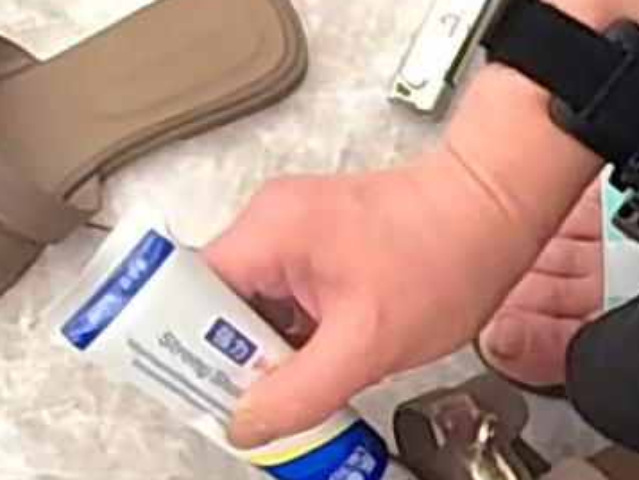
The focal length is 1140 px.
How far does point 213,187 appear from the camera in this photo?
0.485 metres

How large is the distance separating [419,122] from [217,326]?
0.634 feet

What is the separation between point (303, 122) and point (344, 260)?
176 millimetres

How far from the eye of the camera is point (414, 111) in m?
0.488

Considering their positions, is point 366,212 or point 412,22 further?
point 412,22

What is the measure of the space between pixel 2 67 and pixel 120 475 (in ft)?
0.583

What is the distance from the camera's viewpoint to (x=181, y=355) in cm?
32.4

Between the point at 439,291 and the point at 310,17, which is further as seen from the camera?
the point at 310,17

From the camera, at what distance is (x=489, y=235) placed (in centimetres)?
32.8

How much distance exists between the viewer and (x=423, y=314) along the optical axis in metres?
0.323

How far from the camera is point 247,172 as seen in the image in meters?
0.485

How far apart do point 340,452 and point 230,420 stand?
39mm

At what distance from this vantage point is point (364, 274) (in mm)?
322

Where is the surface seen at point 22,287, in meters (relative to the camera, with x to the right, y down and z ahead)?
(-0.123, 0.020, 0.471)

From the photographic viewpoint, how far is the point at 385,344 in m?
0.321

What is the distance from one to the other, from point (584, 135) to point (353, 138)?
0.575ft

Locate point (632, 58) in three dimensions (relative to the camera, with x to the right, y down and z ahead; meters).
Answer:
(0.088, -0.051, 0.318)

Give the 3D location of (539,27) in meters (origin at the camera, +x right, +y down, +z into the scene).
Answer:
(0.063, -0.061, 0.325)

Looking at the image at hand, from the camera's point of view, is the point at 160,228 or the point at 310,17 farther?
the point at 310,17

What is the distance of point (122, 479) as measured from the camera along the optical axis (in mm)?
455

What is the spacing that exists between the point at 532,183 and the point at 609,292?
11.8cm
